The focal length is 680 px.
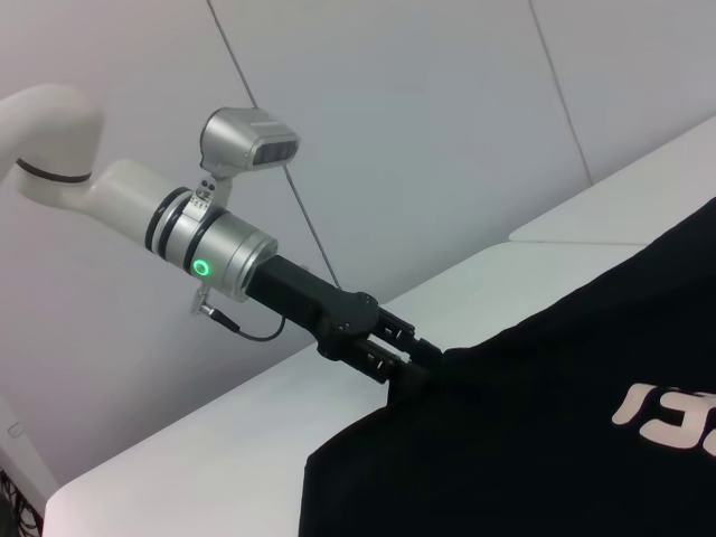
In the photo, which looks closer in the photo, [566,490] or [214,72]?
[566,490]

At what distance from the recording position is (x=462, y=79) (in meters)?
0.897

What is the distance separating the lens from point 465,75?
0.898 metres

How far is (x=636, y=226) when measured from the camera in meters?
0.694

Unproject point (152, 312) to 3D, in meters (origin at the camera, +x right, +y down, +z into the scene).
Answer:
(-0.250, 0.048, 0.806)

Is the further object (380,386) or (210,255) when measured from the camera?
(380,386)

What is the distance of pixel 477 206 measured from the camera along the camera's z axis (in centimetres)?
92.5

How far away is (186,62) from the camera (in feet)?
2.602

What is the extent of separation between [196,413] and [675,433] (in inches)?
19.84

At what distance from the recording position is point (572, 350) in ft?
1.520

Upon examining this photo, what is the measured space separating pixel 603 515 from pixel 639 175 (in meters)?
0.644

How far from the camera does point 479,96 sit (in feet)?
2.974

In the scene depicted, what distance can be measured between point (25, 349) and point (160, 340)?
14.3 cm

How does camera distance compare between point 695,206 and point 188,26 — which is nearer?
point 695,206

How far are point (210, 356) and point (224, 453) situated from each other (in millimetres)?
254

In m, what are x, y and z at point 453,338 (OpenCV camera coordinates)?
(0.083, 0.062, 0.626)

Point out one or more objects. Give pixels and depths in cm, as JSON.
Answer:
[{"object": "white wall", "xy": [448, 112], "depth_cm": 89.6}]

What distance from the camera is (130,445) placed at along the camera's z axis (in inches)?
31.56
